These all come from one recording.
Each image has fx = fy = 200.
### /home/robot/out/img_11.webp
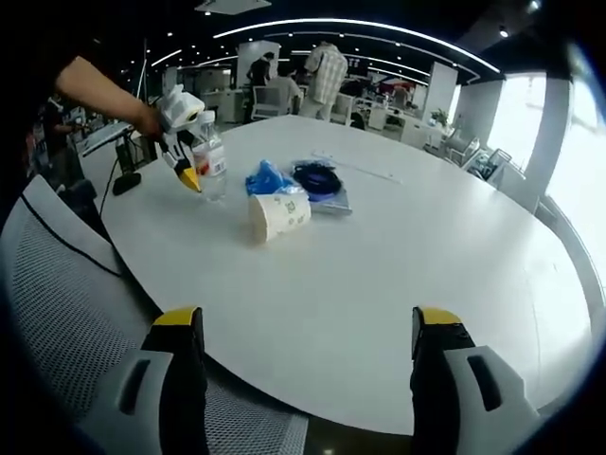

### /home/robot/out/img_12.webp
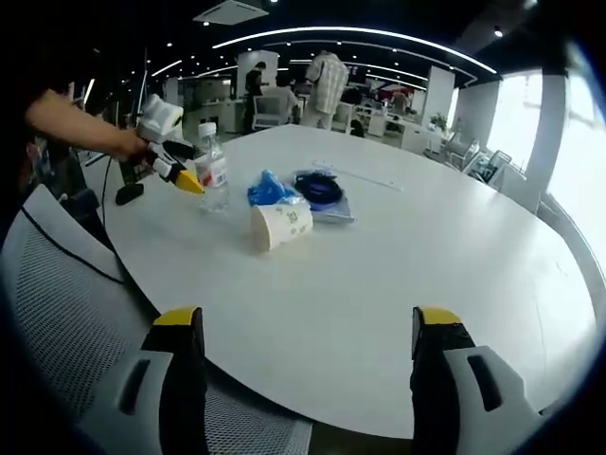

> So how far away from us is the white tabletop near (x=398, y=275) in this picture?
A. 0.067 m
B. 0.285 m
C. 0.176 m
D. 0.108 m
B. 0.285 m
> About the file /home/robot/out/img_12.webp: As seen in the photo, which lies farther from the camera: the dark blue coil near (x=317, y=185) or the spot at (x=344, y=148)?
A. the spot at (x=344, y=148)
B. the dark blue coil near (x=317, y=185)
A. the spot at (x=344, y=148)
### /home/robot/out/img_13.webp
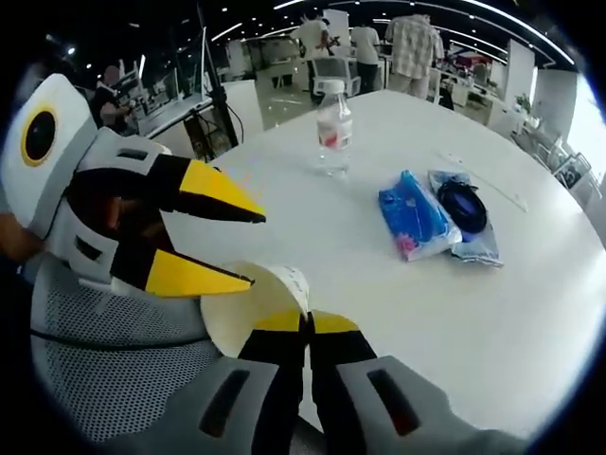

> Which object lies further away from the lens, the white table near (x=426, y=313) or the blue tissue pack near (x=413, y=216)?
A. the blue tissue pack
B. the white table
A. the blue tissue pack
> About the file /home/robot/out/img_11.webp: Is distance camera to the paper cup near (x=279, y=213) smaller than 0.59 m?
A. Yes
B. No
A. Yes
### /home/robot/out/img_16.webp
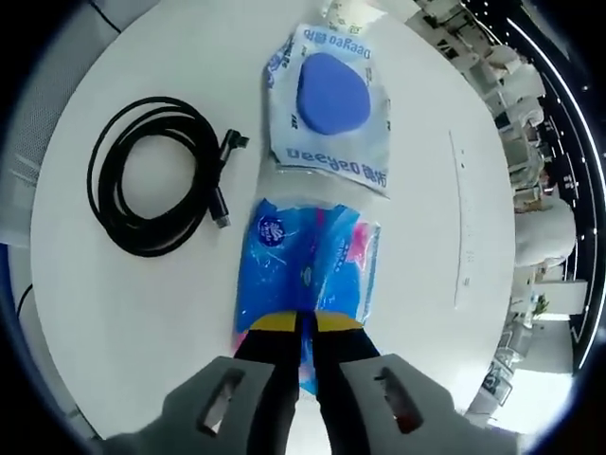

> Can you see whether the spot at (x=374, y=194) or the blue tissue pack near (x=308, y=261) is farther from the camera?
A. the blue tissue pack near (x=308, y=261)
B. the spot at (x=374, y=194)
B. the spot at (x=374, y=194)
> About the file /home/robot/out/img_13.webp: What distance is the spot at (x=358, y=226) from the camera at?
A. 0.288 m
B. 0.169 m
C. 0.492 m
A. 0.288 m
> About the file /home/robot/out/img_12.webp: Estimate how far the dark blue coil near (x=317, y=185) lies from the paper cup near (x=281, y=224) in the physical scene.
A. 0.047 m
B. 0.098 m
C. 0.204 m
C. 0.204 m
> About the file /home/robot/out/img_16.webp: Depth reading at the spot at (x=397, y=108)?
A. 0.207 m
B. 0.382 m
A. 0.207 m
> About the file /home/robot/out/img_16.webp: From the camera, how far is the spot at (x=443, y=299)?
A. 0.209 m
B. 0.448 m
A. 0.209 m
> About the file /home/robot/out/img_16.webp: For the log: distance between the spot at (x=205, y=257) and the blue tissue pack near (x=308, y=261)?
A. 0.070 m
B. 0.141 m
A. 0.070 m
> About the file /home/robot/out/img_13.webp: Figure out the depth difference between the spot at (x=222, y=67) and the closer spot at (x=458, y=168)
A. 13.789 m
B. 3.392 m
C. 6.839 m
B. 3.392 m
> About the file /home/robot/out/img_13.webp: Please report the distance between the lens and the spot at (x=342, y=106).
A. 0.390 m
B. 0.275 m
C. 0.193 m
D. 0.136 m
B. 0.275 m
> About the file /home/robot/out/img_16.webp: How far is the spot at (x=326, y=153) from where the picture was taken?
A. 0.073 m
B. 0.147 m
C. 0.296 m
B. 0.147 m
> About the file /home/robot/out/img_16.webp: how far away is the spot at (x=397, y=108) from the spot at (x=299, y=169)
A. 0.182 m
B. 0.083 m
A. 0.182 m
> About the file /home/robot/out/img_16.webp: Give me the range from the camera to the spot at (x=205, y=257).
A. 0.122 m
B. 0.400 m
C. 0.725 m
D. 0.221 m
A. 0.122 m
